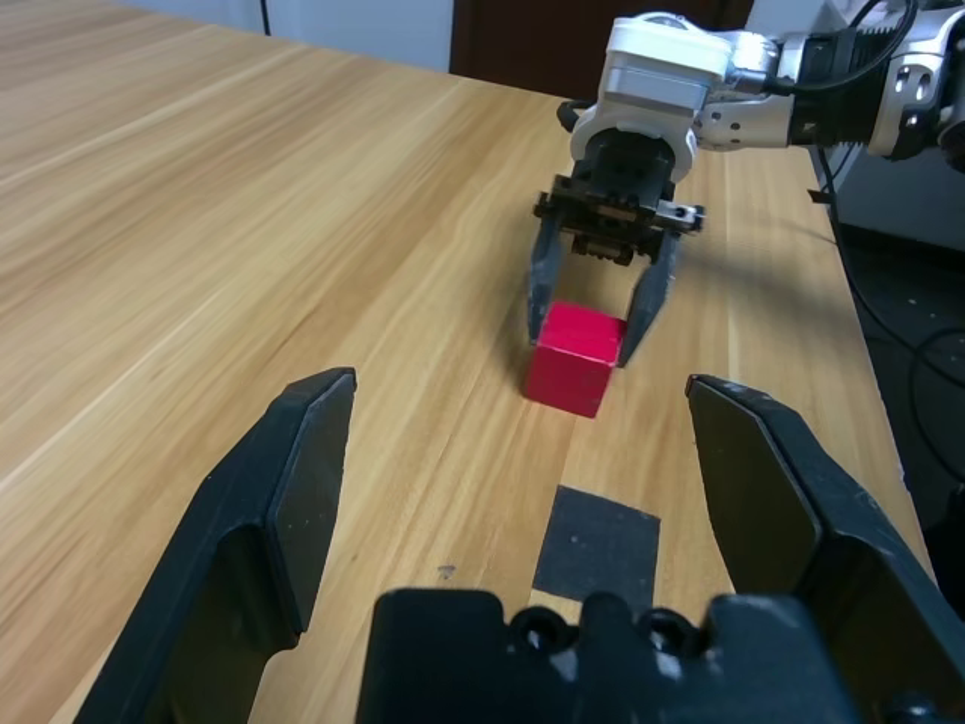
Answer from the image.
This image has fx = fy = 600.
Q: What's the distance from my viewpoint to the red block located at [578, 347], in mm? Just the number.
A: 304
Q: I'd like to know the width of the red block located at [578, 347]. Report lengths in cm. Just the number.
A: 3.9
